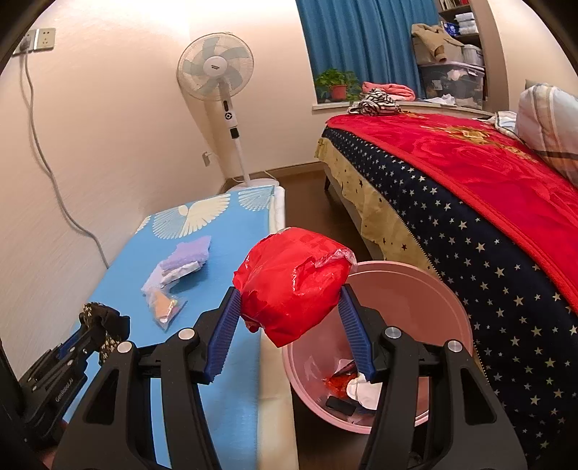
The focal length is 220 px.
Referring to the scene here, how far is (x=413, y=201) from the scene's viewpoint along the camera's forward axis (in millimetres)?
324

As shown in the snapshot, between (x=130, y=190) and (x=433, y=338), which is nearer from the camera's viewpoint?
(x=433, y=338)

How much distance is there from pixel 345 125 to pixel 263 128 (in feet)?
2.824

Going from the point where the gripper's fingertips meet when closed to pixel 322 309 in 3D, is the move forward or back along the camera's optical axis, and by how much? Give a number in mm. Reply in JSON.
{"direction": "back", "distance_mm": 24}

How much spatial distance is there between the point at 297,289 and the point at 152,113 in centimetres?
99.7

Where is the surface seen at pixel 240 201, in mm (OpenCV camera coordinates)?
(-127, -96, 577)

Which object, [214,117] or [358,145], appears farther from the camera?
[214,117]

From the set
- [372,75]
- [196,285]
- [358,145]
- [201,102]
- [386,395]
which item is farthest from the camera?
[372,75]

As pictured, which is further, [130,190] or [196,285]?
[130,190]

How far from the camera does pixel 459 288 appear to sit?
0.751 ft

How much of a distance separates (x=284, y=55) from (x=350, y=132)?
1.030 meters

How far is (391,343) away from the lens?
0.066 m

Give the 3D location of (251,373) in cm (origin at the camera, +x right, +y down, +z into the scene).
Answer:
(-3.9, 14.5, 20.3)

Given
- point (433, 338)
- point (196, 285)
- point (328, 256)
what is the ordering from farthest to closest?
point (196, 285), point (433, 338), point (328, 256)

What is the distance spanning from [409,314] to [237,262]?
31.1 cm

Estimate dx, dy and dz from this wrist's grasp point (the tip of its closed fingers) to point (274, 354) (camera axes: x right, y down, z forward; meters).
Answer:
(-0.018, 0.099, 0.103)

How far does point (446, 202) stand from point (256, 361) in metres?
0.311

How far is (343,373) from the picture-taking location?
0.400 m

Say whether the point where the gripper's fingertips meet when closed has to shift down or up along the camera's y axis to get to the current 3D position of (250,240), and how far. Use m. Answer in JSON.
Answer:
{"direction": "up", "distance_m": 0.030}

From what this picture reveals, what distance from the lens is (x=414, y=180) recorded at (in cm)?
31.8

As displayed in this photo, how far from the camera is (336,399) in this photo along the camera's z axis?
1.194ft

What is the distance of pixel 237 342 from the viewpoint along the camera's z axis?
244 mm

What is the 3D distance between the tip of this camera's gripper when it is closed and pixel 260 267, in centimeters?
2.8

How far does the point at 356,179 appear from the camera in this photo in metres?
0.618

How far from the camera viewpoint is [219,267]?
38.3 centimetres

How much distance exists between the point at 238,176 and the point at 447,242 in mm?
1558

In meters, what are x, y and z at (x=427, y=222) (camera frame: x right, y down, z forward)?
(0.213, -0.023, 0.293)
